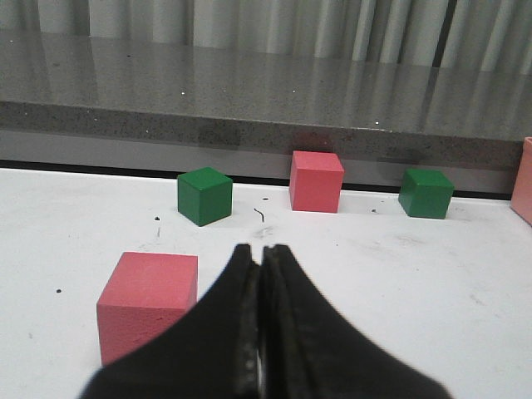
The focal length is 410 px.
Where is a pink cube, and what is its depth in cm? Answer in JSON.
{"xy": [317, 174], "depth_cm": 50.4}
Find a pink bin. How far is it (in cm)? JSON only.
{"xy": [519, 189], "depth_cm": 55.9}
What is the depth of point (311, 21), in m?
1.087
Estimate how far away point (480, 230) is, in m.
0.520
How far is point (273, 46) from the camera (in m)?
1.095
